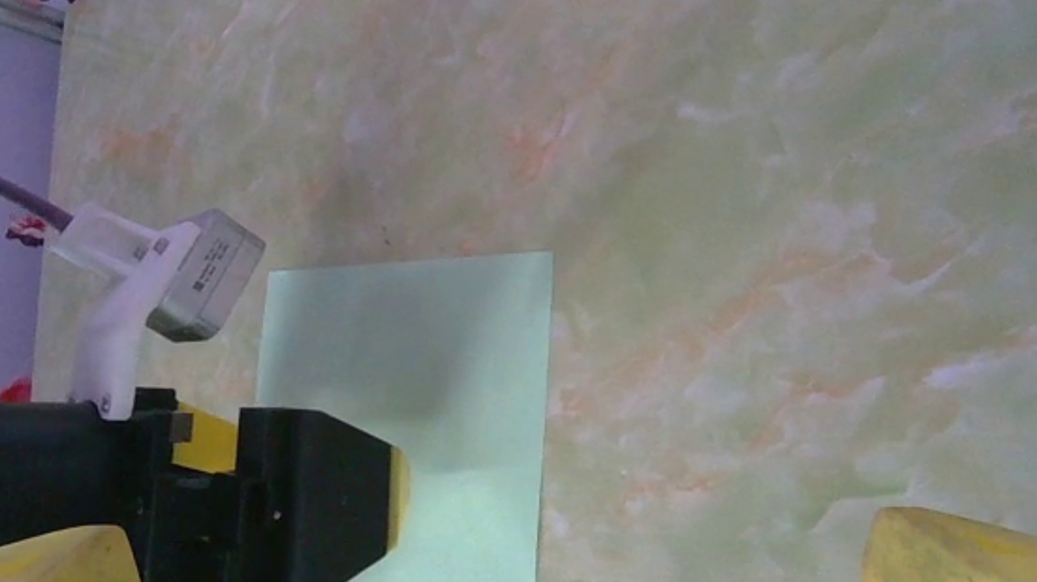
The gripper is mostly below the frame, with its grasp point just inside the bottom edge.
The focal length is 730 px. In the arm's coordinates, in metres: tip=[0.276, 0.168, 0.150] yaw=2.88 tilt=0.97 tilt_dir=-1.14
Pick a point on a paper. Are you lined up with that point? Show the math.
Paper: at (427, 355)
Spot straight below the gripper: (862, 495)
Error right in the image ≈ -0.163 m
Error up in the image ≈ 0.055 m
Image right, in the arm's axes = (cos(yaw), sin(yaw)) = (cos(2.88), sin(2.88)) = (-0.966, 0.259)
Image up, in the arm's axes = (-sin(yaw), cos(yaw)) = (-0.259, -0.966)
Move = error right × image right + error up × image up = -0.163 × (-0.966, 0.259) + 0.055 × (-0.259, -0.966) = (0.143, -0.095) m
New position = tip + move = (0.276, 0.168) + (0.143, -0.095) = (0.419, 0.073) m
Distance to move = √(0.143² + (-0.095)²) = 0.172 m
Lined up (within 0.02 m)? 0.172 ≥ 0.02, so no
